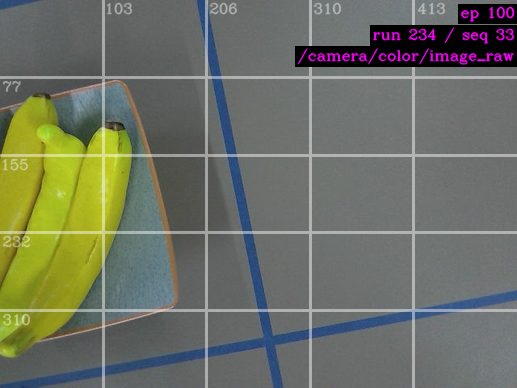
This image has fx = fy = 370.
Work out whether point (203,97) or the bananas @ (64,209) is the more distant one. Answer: point (203,97)
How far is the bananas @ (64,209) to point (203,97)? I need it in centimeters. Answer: about 17.2 centimetres
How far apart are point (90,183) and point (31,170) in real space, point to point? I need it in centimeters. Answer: about 5.3 centimetres
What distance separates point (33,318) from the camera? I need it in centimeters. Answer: about 31.3 centimetres
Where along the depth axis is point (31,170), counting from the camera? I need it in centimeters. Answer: about 32.2 centimetres
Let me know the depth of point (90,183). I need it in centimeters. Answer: about 32.0 centimetres
